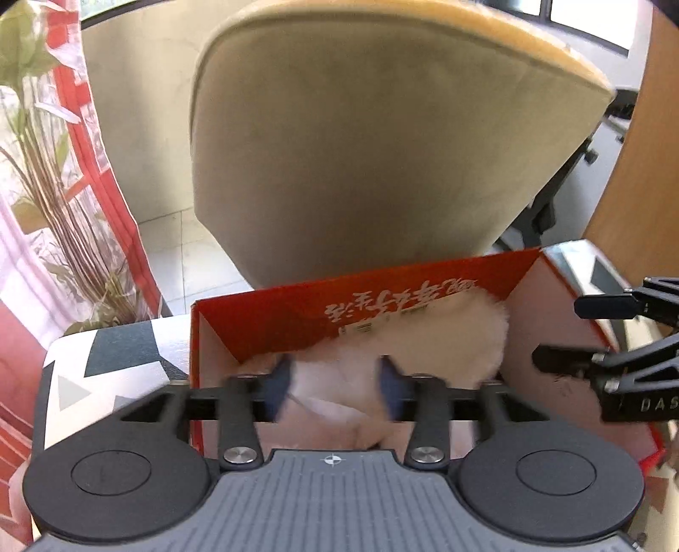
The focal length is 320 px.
### Please report the distance between the lens and the red box at pixel (424, 293). (Unit: centimetres)
approximately 25.1 centimetres

### Range to the point at (525, 370) in centimetres?
approximately 26.2 centimetres

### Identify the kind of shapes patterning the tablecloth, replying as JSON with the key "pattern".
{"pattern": "geometric shapes"}

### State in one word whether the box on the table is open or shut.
Open

### depth from camera for the point at (143, 324)
(Unit: centimetres)
approximately 34.5 centimetres

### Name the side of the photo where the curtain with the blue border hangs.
Left side, but its border is red.

### am i right that the point at (325, 331) is further from camera than the point at (442, 136)
Return a boolean.
true

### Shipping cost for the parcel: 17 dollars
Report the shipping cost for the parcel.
The shipping cost for the parcel is 17 dollars.

